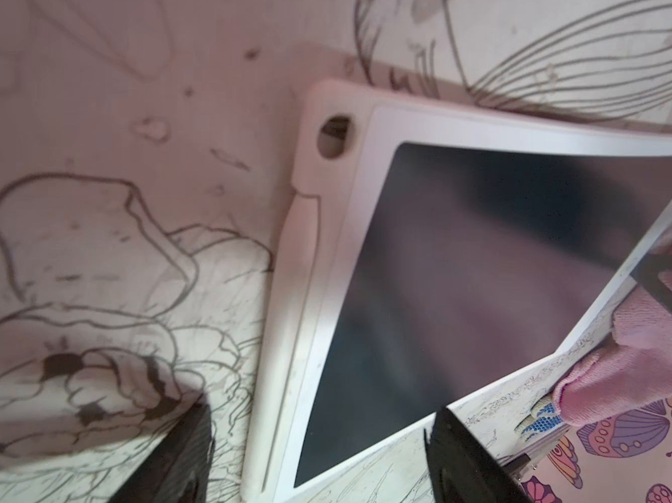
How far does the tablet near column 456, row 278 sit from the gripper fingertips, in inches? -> 2.5 in
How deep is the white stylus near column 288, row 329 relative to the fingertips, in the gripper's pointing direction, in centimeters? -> 0.7 cm
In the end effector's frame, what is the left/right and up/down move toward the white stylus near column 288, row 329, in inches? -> left 0.4 in / up 1.0 in
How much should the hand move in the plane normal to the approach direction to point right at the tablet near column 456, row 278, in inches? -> right 1.8 in / up 0.9 in
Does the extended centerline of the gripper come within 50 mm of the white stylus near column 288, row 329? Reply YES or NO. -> YES
